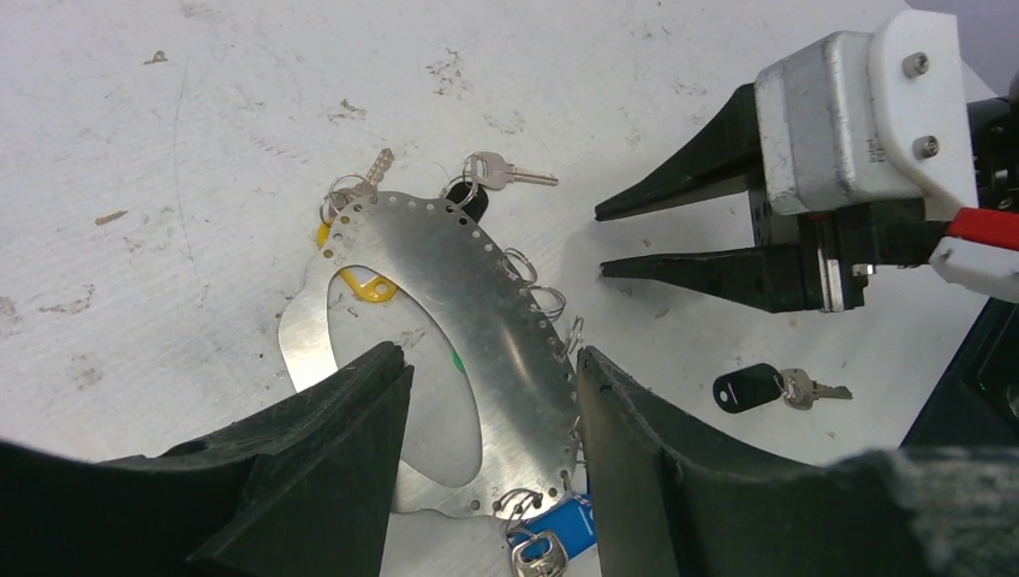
Would a person facing the camera see the black key @ (x=748, y=387) to the left of the silver key @ (x=493, y=173)?
Yes.
Between saying the black key @ (x=748, y=387) is on the photo's right and saying it is on the photo's left, which is accurate, the first or the second?
The first.
